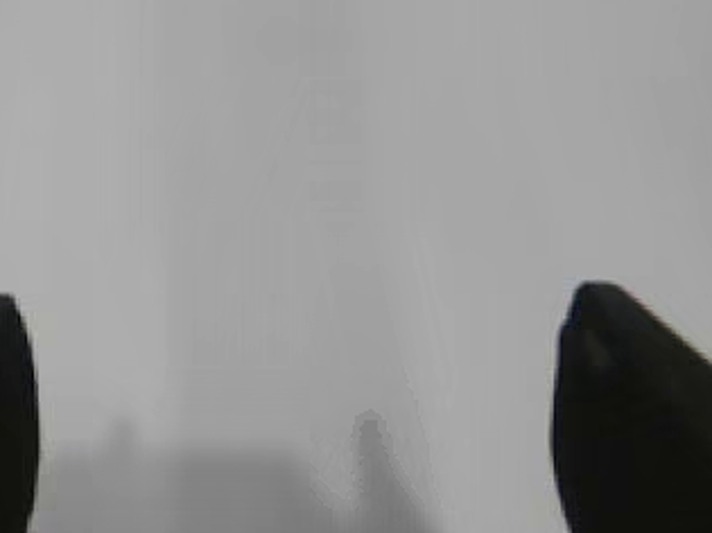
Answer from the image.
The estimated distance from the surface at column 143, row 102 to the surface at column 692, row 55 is 173 millimeters.
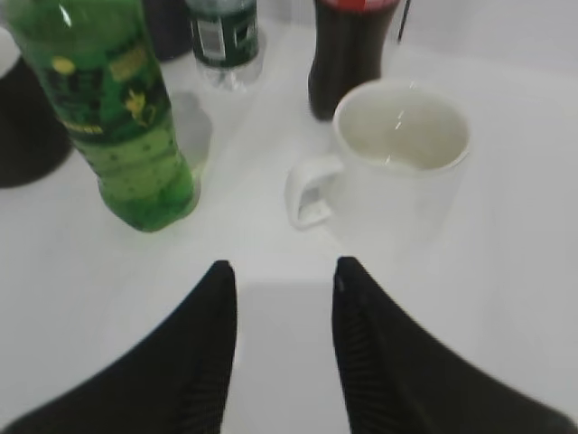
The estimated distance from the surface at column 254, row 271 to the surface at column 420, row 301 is 104 millimeters.
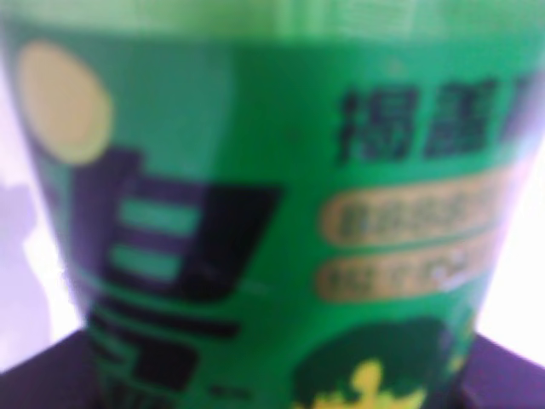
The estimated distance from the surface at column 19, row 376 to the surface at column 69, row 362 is 7 millimeters.
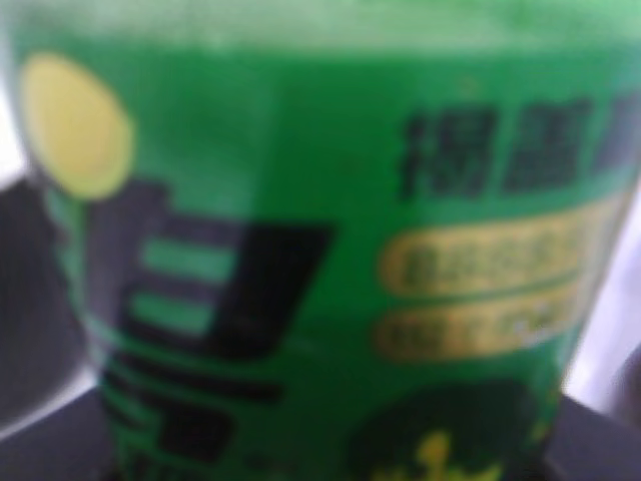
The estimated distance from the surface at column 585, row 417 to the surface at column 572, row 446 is 10 millimeters.
